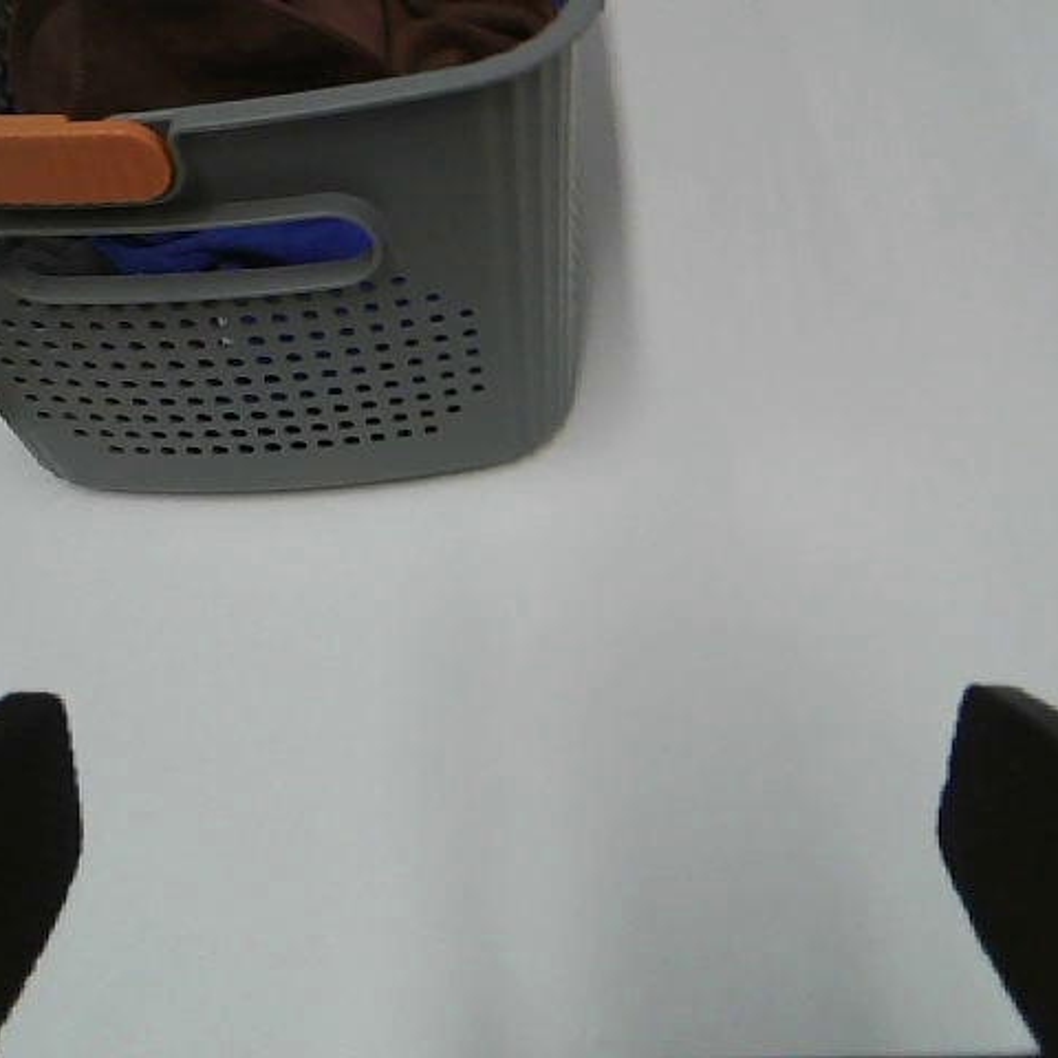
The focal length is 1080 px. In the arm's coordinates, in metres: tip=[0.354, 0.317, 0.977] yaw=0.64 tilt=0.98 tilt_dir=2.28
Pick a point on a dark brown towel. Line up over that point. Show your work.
Dark brown towel: pixel (287, 38)
Where the gripper would land: below the image
Gap right in the image ~ -0.100 m
Gap up in the image ~ 0.355 m
Image right, in the arm's axes = (cos(yaw), sin(yaw)) = (cos(0.64), sin(0.64)) = (0.802, 0.597)
Image up, in the arm's axes = (-sin(yaw), cos(yaw)) = (-0.597, 0.802)
Move = gap right * image right + gap up * image up = -0.100 * (0.802, 0.597) + 0.355 * (-0.597, 0.802) = (-0.292, 0.225) m
New position = tip + move = (0.354, 0.317) + (-0.292, 0.225) = (0.062, 0.542) m
Length of the move = sqrt((-0.292)**2 + 0.225**2) = 0.369 m
Lined up already (within 0.02 m)? 0.369 >= 0.02, so no
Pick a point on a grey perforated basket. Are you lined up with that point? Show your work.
Grey perforated basket: pixel (287, 364)
Where the gripper would land: below the image
Gap right in the image ~ -0.091 m
Gap up in the image ~ 0.211 m
Image right, in the arm's axes = (cos(yaw), sin(yaw)) = (cos(0.64), sin(0.64)) = (0.802, 0.597)
Image up, in the arm's axes = (-sin(yaw), cos(yaw)) = (-0.597, 0.802)
Move = gap right * image right + gap up * image up = -0.091 * (0.802, 0.597) + 0.211 * (-0.597, 0.802) = (-0.199, 0.115) m
New position = tip + move = (0.354, 0.317) + (-0.199, 0.115) = (0.155, 0.432) m
Length of the move = sqrt((-0.199)**2 + 0.115**2) = 0.230 m
Lined up (within 0.02 m)? 0.230 >= 0.02, so no
